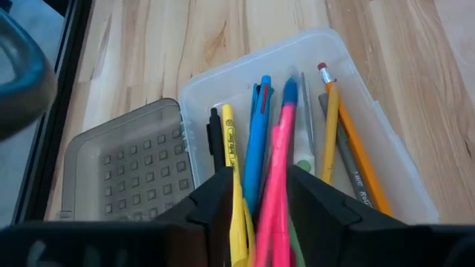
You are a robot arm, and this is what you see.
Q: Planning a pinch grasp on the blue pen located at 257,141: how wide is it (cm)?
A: Somewhere near 1.4 cm.
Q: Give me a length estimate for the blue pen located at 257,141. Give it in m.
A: Best guess, 0.110 m.
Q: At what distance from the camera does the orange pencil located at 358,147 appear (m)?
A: Around 0.162 m.
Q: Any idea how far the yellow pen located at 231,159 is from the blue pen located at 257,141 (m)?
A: approx 0.024 m
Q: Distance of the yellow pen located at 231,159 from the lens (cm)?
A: Its depth is about 18.3 cm.
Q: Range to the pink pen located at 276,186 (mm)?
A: Maybe 164 mm.
